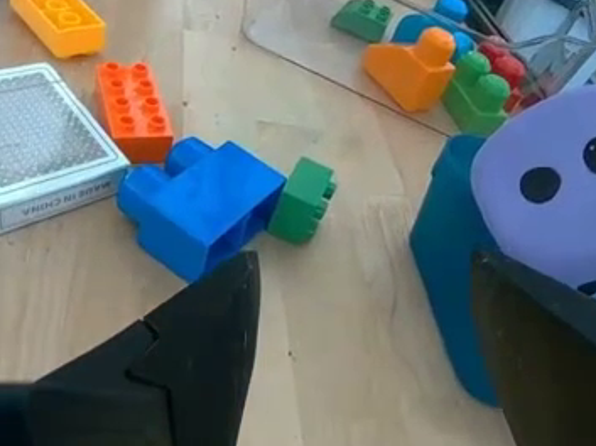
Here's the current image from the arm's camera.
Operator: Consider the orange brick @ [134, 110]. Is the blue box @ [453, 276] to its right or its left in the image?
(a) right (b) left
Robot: (a)
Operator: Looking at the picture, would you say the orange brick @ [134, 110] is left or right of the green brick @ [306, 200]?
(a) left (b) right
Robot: (a)
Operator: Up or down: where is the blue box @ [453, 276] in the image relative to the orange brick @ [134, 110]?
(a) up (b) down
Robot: (b)
